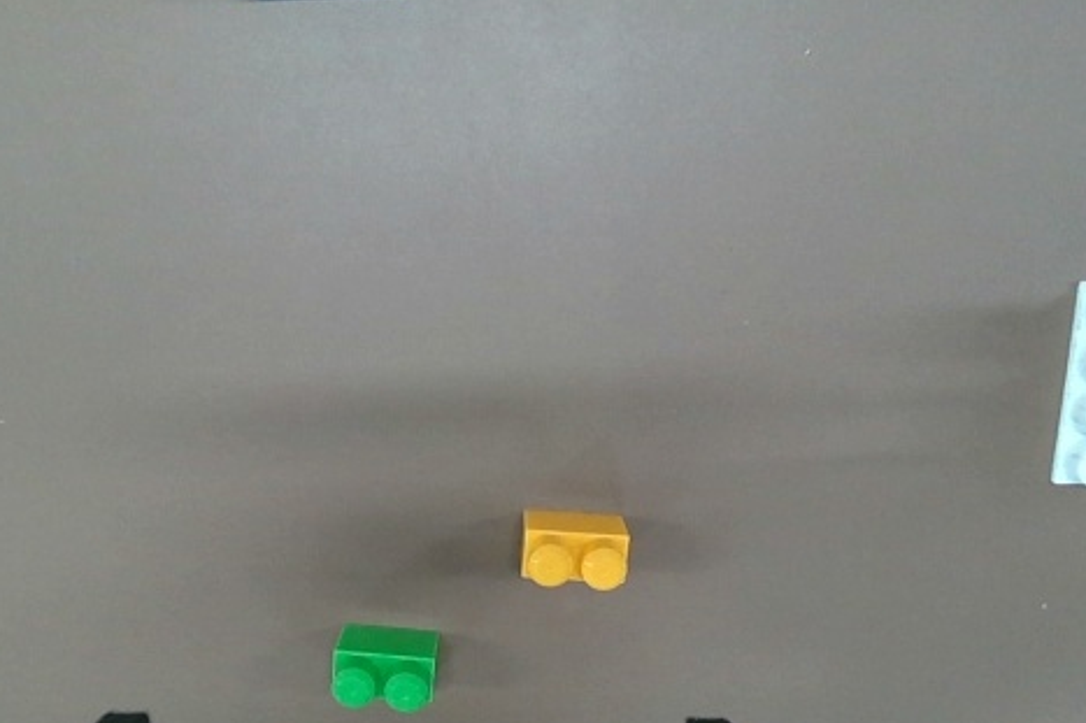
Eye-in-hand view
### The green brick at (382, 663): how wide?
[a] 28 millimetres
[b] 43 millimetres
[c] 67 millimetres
b

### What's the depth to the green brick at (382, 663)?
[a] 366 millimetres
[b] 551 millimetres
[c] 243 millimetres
b

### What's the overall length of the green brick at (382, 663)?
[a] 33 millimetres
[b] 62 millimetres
b

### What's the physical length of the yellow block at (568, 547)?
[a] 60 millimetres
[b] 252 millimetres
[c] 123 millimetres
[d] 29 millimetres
a

